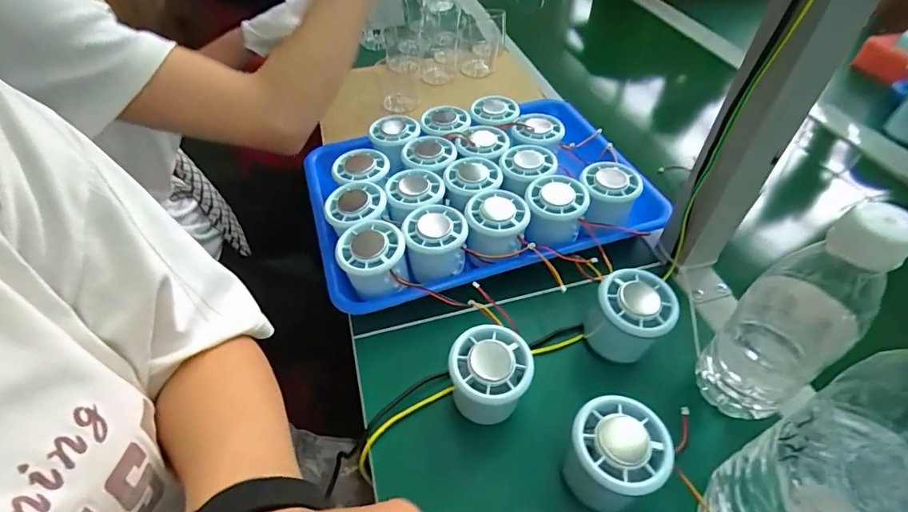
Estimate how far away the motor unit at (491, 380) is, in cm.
32.5
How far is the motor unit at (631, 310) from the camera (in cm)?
35.3
